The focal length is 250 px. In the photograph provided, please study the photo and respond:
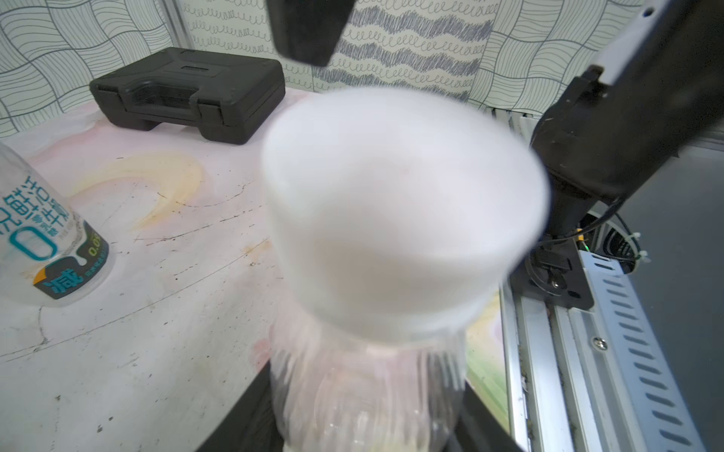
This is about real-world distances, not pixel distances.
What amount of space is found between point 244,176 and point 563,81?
57.3cm

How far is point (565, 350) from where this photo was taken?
223 mm

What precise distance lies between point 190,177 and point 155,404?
0.254 meters

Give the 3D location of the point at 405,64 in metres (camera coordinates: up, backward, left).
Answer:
(0.300, -0.525, -0.100)

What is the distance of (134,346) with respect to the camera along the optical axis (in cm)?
20.6

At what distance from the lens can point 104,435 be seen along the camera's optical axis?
0.559ft

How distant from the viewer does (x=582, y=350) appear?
21.9cm

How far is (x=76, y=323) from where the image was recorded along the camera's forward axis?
21.6 centimetres

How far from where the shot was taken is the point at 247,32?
0.583 metres

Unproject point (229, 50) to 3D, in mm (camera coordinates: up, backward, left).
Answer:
(391, -626, 316)

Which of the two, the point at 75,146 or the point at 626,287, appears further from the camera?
the point at 75,146

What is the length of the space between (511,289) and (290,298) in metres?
0.255

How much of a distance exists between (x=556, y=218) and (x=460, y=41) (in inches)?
15.15

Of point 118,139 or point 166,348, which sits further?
point 118,139

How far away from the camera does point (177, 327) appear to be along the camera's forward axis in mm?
217

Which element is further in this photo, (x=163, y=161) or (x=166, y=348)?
(x=163, y=161)

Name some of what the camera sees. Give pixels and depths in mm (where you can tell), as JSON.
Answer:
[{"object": "black case", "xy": [188, 98], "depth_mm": 395}, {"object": "tall bottle", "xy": [364, 390]}]

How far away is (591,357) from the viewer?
0.217 metres
